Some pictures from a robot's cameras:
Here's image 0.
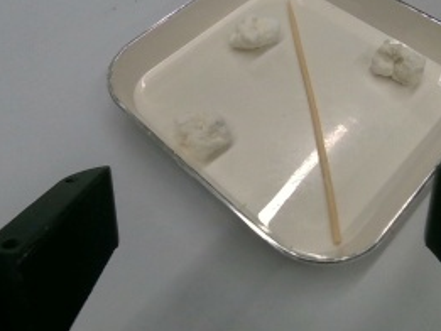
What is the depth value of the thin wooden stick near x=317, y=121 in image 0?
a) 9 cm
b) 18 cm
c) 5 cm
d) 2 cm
b)
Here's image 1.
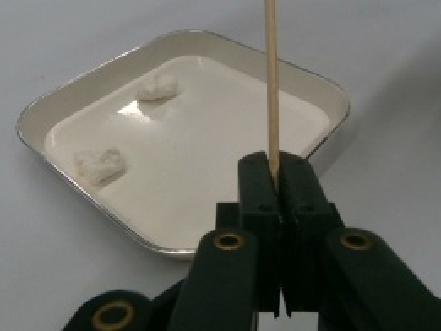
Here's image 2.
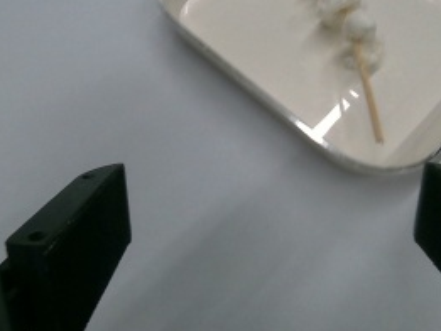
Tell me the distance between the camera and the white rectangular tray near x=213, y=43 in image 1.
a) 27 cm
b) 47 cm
a)
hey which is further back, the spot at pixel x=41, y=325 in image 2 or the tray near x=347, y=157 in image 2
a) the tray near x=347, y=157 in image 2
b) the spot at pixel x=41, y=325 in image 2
a)
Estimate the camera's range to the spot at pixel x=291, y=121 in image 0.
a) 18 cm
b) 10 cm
a)
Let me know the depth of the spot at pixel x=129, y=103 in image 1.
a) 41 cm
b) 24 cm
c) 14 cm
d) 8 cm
b)
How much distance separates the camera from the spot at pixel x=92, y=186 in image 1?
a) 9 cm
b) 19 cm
b)
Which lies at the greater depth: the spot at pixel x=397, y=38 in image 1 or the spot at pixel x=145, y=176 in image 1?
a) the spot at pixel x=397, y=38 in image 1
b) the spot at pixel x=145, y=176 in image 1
a)
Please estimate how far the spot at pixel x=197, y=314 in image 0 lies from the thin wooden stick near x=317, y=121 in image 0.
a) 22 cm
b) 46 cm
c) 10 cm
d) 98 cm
c)
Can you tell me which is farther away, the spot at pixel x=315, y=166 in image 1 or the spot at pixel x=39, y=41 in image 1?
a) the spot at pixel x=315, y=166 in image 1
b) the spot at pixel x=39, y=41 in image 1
b)
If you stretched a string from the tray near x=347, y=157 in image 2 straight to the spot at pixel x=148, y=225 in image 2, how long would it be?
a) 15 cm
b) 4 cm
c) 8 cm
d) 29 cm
c)
